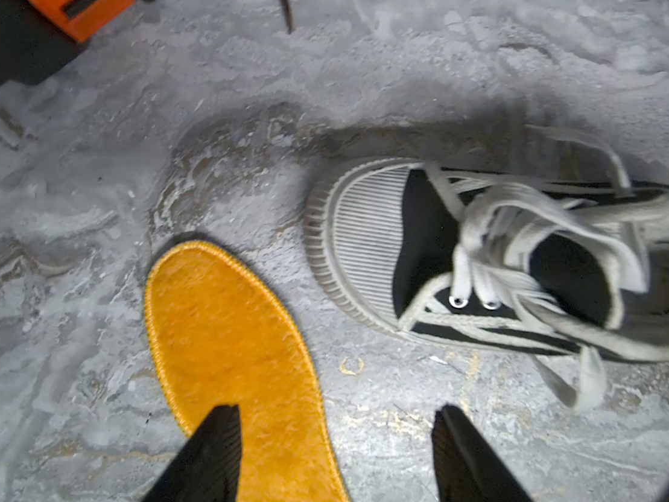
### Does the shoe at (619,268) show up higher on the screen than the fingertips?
Yes.

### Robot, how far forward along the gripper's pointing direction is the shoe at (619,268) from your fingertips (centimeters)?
Roughly 6.1 centimetres ahead of the tips.

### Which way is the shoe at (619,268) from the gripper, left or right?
My answer: right.

